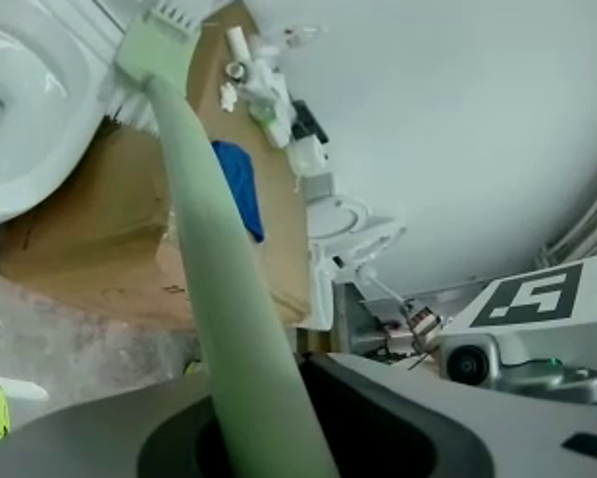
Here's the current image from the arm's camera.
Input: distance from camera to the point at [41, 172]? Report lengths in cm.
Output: ~40.1 cm.
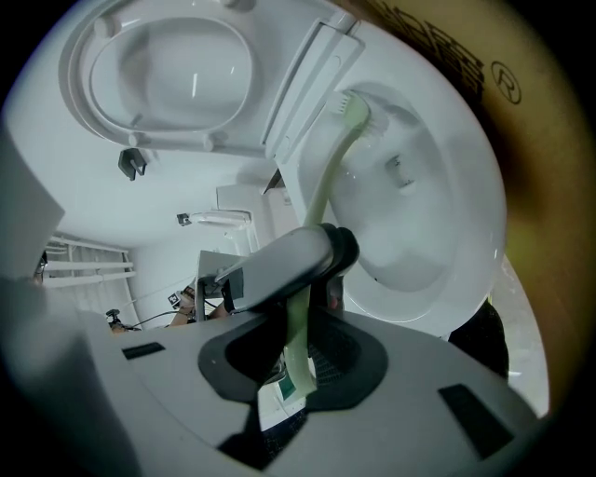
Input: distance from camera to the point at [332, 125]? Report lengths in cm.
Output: ~24.7 cm.
